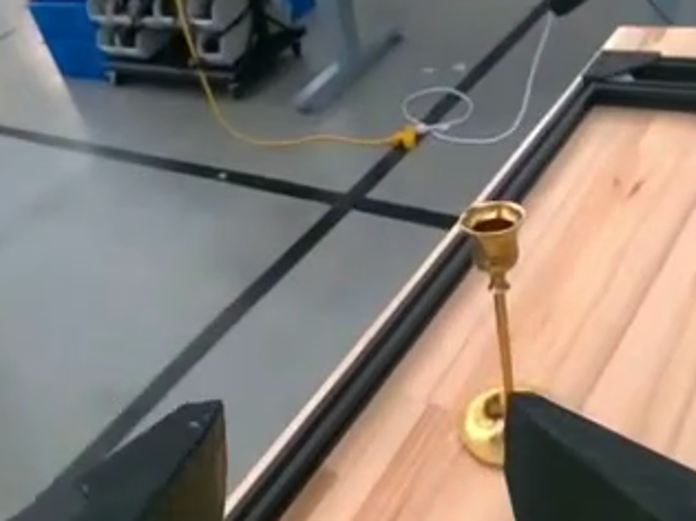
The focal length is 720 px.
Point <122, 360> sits 193 cm from the camera.
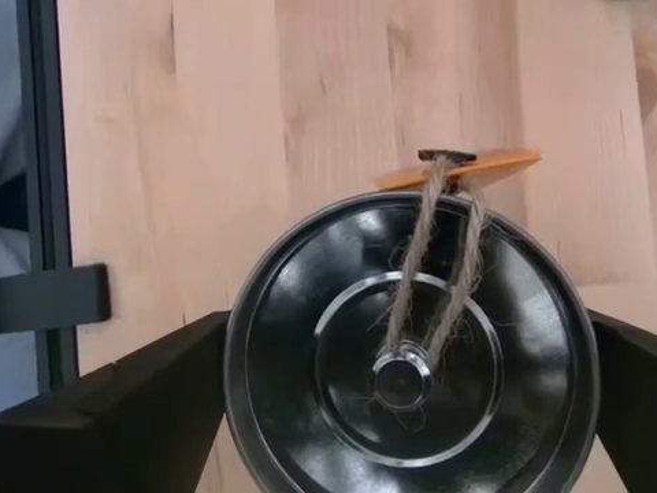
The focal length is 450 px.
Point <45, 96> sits 21 cm from the camera.
